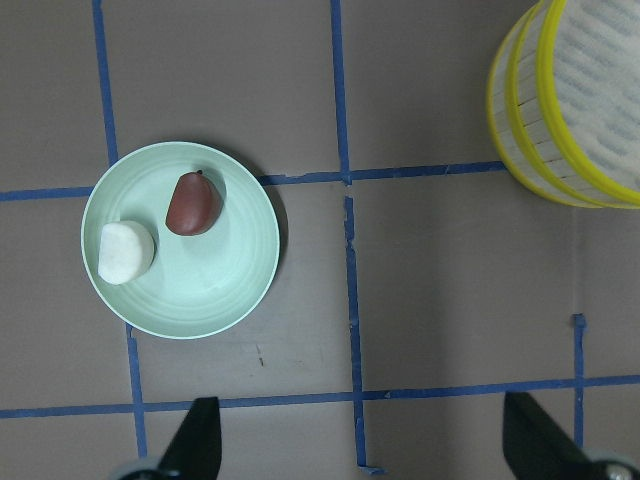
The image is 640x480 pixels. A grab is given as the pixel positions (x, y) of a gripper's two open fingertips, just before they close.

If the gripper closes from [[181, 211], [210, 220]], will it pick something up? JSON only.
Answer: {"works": false, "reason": "too_narrow"}

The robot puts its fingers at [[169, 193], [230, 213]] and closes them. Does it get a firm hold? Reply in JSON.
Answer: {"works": true}

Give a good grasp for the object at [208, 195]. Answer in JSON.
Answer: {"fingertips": [[169, 194], [229, 215]]}

